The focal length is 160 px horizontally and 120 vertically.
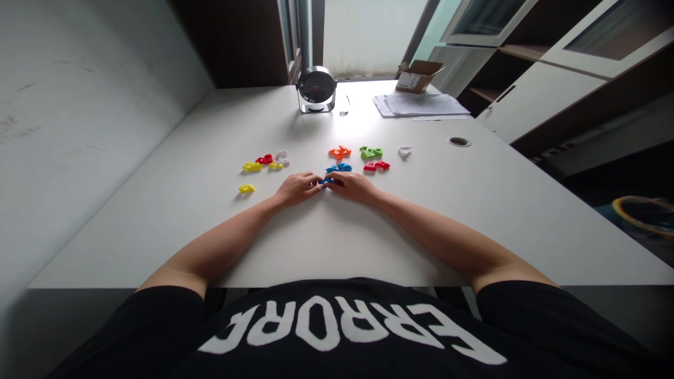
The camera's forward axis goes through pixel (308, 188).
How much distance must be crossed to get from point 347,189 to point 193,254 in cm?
34.3

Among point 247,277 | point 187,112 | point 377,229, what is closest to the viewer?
point 247,277

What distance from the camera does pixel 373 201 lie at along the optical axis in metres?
0.360

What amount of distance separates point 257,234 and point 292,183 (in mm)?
166

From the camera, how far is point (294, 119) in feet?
2.219

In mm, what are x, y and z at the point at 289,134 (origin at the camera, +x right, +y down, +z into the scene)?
(-70, -271, 617)

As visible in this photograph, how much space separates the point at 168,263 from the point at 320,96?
0.792m

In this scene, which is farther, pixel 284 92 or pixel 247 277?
pixel 284 92

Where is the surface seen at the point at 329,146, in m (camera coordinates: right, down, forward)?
(0.073, -0.189, 0.552)

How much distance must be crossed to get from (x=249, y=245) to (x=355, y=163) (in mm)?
404

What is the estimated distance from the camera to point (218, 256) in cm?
29.2

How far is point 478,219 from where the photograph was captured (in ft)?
1.296

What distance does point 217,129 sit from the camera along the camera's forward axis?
0.710 meters

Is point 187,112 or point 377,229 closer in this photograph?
point 377,229

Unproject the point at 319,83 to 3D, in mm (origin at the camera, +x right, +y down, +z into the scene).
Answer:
(44, -511, 601)

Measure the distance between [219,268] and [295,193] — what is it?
0.780 ft

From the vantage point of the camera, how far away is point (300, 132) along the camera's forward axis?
616 mm

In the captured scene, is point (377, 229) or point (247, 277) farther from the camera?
point (377, 229)

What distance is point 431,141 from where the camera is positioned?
54.1 cm

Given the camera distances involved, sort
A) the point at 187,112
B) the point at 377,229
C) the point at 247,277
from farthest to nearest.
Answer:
1. the point at 187,112
2. the point at 377,229
3. the point at 247,277

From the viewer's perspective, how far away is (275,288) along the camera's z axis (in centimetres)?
28.9

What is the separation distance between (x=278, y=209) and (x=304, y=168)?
19.7cm

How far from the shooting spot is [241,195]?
0.449 m
